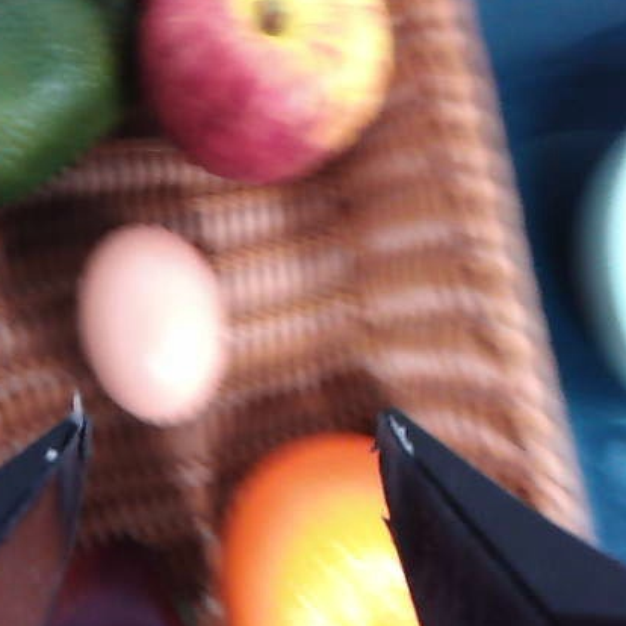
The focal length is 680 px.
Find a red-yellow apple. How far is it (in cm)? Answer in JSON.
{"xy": [266, 35], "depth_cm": 17.7}
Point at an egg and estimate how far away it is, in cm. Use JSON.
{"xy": [151, 306], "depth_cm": 20.0}
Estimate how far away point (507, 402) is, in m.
0.201
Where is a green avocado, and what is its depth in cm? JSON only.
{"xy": [6, 86], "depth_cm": 18.2}
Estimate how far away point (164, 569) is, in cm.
22.5
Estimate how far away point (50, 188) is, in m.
0.235
